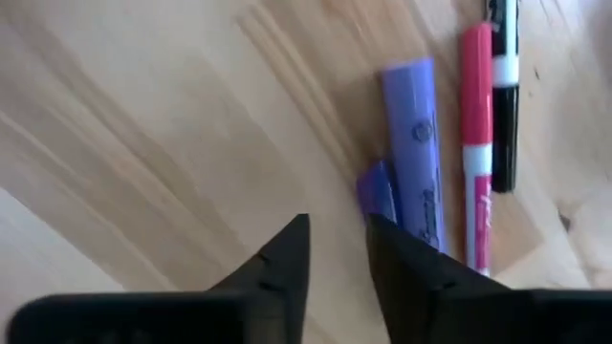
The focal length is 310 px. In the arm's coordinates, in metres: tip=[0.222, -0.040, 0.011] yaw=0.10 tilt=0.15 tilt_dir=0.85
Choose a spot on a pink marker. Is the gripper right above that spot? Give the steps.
Pink marker: pixel (476, 87)
Spot straight below the gripper: (328, 201)
Gap right in the image ≈ 0.058 m
Gap up in the image ≈ 0.048 m
Image right, in the arm's axes = (cos(yaw), sin(yaw)) = (cos(0.10), sin(0.10)) = (0.995, 0.100)
Image up, in the arm's axes = (-sin(yaw), cos(yaw)) = (-0.100, 0.995)
Move = gap right · image right + gap up · image up = 0.058 · (0.995, 0.100) + 0.048 · (-0.100, 0.995) = (0.053, 0.054) m
New position = tip + move = (0.222, -0.040) + (0.053, 0.054) = (0.275, 0.014) m
Distance to move = √(0.053² + 0.054²) = 0.076 m
Lined up (within 0.02 m)? 0.076 ≥ 0.02, so no
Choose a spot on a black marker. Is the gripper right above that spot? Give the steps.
Black marker: pixel (502, 65)
Spot straight below the gripper: (328, 201)
Gap right in the image ≈ 0.067 m
Gap up in the image ≈ 0.057 m
Image right, in the arm's axes = (cos(yaw), sin(yaw)) = (cos(0.10), sin(0.10)) = (0.995, 0.100)
Image up, in the arm's axes = (-sin(yaw), cos(yaw)) = (-0.100, 0.995)
Move = gap right · image right + gap up · image up = 0.067 · (0.995, 0.100) + 0.057 · (-0.100, 0.995) = (0.061, 0.063) m
New position = tip + move = (0.222, -0.040) + (0.061, 0.063) = (0.283, 0.023) m
Distance to move = √(0.061² + 0.063²) = 0.088 m
Lined up (within 0.02 m)? 0.088 ≥ 0.02, so no
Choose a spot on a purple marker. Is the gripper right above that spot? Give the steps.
Purple marker: pixel (408, 86)
Spot straight below the gripper: (328, 201)
Gap right in the image ≈ 0.026 m
Gap up in the image ≈ 0.048 m
Image right, in the arm's axes = (cos(yaw), sin(yaw)) = (cos(0.10), sin(0.10)) = (0.995, 0.100)
Image up, in the arm's axes = (-sin(yaw), cos(yaw)) = (-0.100, 0.995)
Move = gap right · image right + gap up · image up = 0.026 · (0.995, 0.100) + 0.048 · (-0.100, 0.995) = (0.021, 0.050) m
New position = tip + move = (0.222, -0.040) + (0.021, 0.050) = (0.243, 0.010) m
Distance to move = √(0.021² + 0.050²) = 0.054 m
Lined up (within 0.02 m)? 0.054 ≥ 0.02, so no
